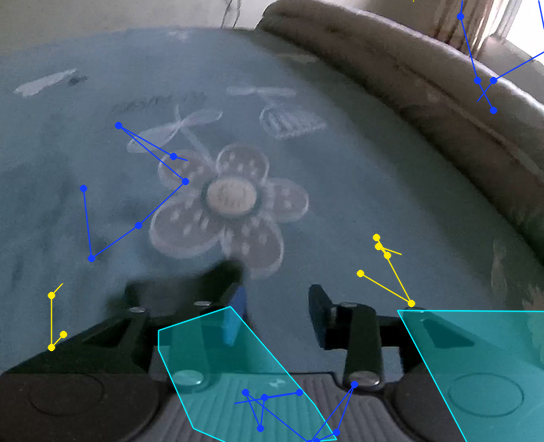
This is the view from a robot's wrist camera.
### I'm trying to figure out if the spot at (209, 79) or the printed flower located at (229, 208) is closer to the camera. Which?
It looks like the printed flower located at (229, 208) is nearer.

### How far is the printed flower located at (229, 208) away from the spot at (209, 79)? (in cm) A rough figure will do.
30 centimeters or so.

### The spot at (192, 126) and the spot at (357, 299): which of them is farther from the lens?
I'd go with the spot at (192, 126).

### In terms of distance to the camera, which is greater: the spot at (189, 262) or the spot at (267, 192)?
It would be the spot at (267, 192).

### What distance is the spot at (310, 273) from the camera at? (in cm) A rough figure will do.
Roughly 26 centimeters from the viewpoint.

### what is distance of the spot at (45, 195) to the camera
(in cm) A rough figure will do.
About 24 centimeters.

